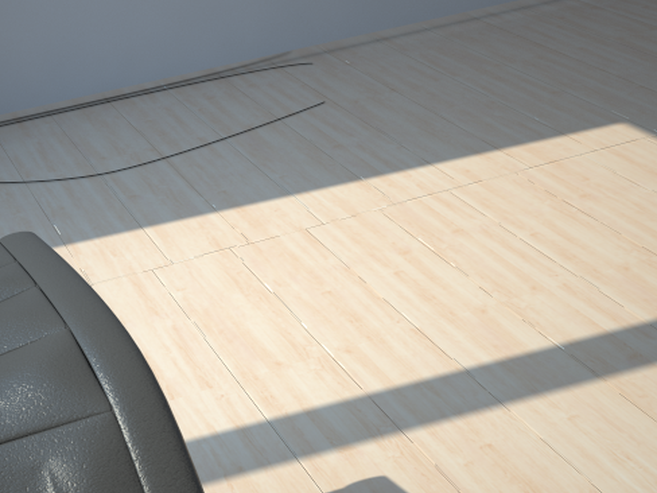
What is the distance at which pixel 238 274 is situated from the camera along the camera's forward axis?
11.3 feet

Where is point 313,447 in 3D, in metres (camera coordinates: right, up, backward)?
(-0.03, -0.45, -2.66)

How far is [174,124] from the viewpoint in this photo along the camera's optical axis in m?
4.63

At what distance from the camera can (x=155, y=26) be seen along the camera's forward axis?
4930 millimetres

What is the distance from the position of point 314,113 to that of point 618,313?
1.84 m

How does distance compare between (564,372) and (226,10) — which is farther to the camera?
(226,10)

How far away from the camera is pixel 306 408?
2.80m

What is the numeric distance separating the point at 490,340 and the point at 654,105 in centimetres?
173

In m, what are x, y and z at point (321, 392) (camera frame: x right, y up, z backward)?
(-0.02, -0.35, -2.86)

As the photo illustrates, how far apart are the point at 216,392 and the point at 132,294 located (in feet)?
2.01

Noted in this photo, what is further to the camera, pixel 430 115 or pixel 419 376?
pixel 430 115

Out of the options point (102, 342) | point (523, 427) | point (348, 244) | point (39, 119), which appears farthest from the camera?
point (39, 119)

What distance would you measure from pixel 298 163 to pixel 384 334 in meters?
1.23

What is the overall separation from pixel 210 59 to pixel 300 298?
6.77 feet

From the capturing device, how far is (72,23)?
478 cm

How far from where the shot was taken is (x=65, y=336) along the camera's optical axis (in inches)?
69.0

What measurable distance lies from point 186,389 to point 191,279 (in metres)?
0.59

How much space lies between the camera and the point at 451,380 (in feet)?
9.43

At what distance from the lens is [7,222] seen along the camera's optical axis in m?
3.91

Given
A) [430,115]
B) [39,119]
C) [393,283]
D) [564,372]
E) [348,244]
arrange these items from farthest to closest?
[39,119], [430,115], [348,244], [393,283], [564,372]

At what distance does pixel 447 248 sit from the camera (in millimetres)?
3504

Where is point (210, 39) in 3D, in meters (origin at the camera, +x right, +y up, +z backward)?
(-0.50, 0.87, -5.05)

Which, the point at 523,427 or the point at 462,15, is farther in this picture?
the point at 462,15
